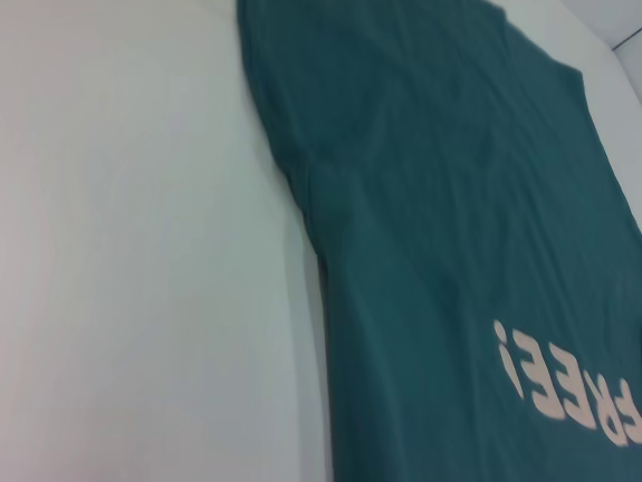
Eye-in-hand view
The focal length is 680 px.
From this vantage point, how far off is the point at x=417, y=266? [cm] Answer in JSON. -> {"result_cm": 37.7}
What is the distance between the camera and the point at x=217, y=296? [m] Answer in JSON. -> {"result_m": 0.263}
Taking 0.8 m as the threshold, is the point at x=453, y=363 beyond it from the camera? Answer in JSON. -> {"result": false}
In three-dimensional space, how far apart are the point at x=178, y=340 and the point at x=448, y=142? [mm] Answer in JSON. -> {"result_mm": 318}
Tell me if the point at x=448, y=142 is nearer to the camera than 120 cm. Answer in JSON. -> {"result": true}
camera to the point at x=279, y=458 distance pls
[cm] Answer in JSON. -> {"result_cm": 24.4}
